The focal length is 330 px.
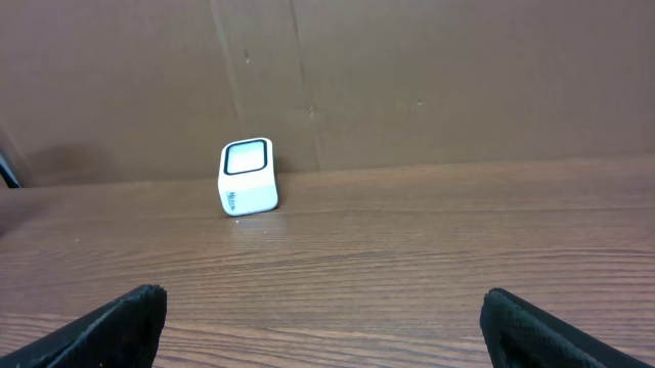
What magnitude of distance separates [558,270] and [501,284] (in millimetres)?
64

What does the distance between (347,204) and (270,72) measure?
0.29m

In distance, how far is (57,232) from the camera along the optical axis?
1.973ft

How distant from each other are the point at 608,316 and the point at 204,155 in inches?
27.68

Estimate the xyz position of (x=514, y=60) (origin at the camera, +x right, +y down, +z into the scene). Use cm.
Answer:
(30.7, -19.7, 53.3)

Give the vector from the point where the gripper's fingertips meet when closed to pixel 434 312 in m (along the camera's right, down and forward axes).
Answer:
(0.107, 0.091, 0.225)

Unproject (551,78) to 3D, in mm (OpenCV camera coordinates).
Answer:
(368, -170, 534)

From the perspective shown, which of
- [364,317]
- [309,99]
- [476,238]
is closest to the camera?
[364,317]

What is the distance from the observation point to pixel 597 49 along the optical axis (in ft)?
1.65

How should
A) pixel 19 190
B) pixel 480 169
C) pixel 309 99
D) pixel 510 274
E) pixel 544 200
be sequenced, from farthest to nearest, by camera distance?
pixel 19 190 → pixel 309 99 → pixel 480 169 → pixel 544 200 → pixel 510 274

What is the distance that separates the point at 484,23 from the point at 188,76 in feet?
1.77

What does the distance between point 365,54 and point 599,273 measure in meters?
0.45

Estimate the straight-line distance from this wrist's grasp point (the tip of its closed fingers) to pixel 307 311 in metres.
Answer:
0.27

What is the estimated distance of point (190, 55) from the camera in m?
0.64

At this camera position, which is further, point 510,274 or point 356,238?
point 356,238

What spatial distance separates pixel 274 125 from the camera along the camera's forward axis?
0.67 metres

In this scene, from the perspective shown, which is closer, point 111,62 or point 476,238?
point 476,238

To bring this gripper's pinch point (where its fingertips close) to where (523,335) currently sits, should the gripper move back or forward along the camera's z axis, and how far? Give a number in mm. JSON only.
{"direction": "back", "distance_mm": 20}

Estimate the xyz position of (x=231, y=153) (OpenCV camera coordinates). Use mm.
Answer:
(-165, -51, 590)

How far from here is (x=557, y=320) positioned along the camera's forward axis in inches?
2.81

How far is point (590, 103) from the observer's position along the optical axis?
1.769 ft

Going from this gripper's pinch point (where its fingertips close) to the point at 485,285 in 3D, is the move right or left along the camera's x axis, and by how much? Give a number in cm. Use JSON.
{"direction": "right", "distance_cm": 16.6}

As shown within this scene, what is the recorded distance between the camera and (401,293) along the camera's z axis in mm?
348

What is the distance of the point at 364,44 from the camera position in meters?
0.57

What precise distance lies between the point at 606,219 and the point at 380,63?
395 millimetres

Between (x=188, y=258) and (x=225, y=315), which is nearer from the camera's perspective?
(x=225, y=315)

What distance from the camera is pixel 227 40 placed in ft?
2.00
